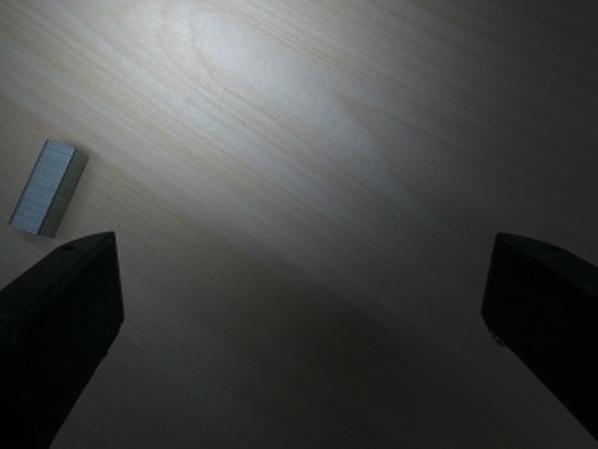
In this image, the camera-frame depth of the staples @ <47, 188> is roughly 13.8 cm.
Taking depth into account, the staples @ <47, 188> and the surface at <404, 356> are 13.8 cm apart.
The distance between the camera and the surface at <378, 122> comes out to 15.5 cm.
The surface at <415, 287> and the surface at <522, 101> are 8.1 cm apart.
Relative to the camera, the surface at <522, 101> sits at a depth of 15.7 cm.
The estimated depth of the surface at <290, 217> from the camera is 14.8 cm.
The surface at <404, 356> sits 14.0 cm from the camera.
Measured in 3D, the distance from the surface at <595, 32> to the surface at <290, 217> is 13.6 cm.
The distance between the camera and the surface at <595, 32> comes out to 16.3 cm.
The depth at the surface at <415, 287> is 14.4 cm.
